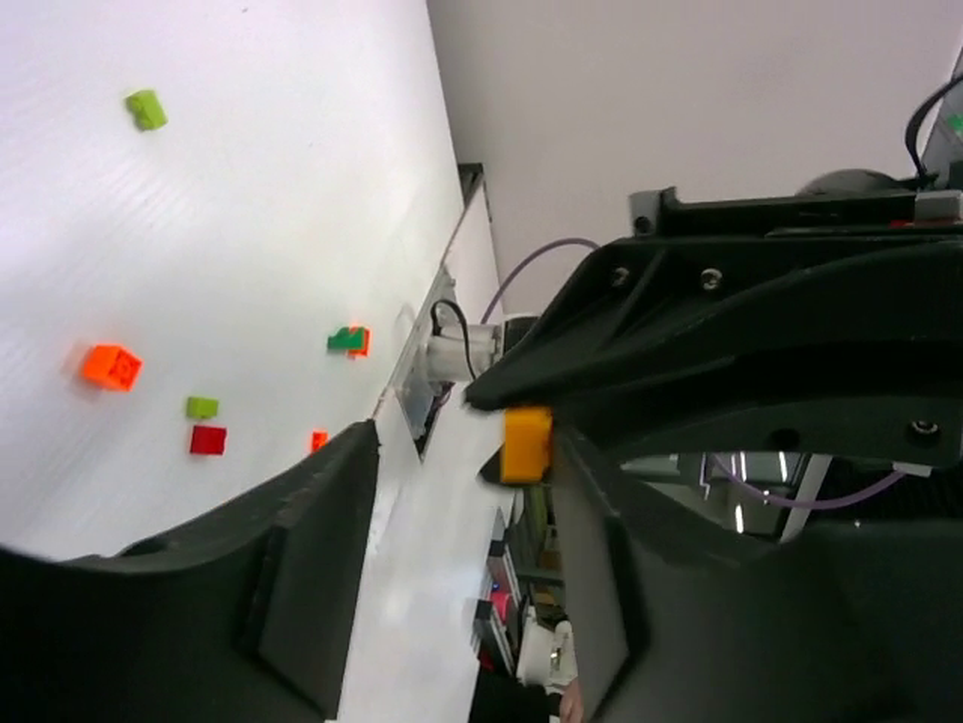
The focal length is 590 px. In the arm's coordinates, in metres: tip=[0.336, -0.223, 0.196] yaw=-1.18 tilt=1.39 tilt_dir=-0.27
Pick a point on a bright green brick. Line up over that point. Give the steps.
Bright green brick: pixel (142, 104)
Where the gripper would land: (460, 435)
Offset right in the image: about 0.075 m, ignoring height (the point only appears left of the landing spot because of the viewpoint)
Offset up in the image: about 0.143 m
Image right, in the arm's axes = (cos(yaw), sin(yaw)) = (cos(-1.18), sin(-1.18)) = (0.381, -0.925)
Image up, in the arm's axes = (-sin(yaw), cos(yaw)) = (0.925, 0.381)
Move = offset right * image right + offset up * image up = 0.075 * (0.381, -0.925) + 0.143 * (0.925, 0.381) = (0.161, -0.015) m
Goal = tip + move = (0.336, -0.223) + (0.161, -0.015) = (0.497, -0.238) m
Distance to move = sqrt(0.161^2 + (-0.015)^2) = 0.162 m
Lined up before moving (within 0.02 m)? 0.162 >= 0.02, so no
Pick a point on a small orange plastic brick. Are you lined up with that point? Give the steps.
Small orange plastic brick: pixel (112, 368)
Where the gripper would land: (460, 435)
Offset right in the image: about 0.060 m, ignoring height (the point only appears left of the landing spot because of the viewpoint)
Offset up in the image: about 0.019 m
Image right, in the arm's axes = (cos(yaw), sin(yaw)) = (cos(-1.18), sin(-1.18)) = (0.381, -0.925)
Image up, in the arm's axes = (-sin(yaw), cos(yaw)) = (0.925, 0.381)
Move = offset right * image right + offset up * image up = 0.060 * (0.381, -0.925) + 0.019 * (0.925, 0.381) = (0.040, -0.048) m
Goal = tip + move = (0.336, -0.223) + (0.040, -0.048) = (0.376, -0.271) m
Distance to move = sqrt(0.040^2 + (-0.048)^2) = 0.062 m
Lined up (within 0.02 m)? 0.062 >= 0.02, so no
